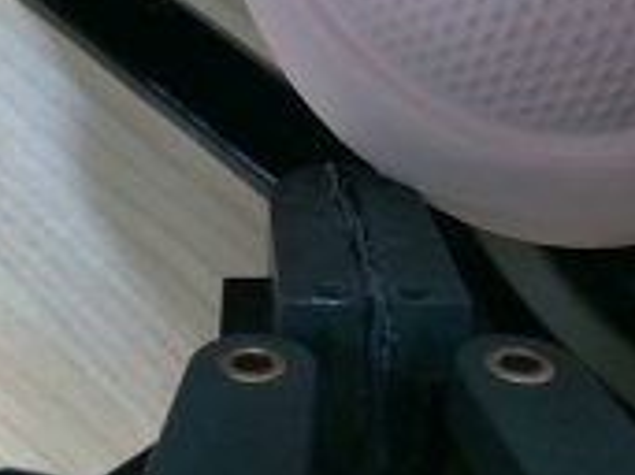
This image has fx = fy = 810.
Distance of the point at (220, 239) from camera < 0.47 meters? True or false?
True
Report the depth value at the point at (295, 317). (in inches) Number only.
3.2
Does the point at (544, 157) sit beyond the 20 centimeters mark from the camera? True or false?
False
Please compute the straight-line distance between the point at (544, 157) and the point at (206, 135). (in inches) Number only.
6.1
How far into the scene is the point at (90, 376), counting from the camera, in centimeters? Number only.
21.2
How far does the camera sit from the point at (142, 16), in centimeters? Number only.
24.5
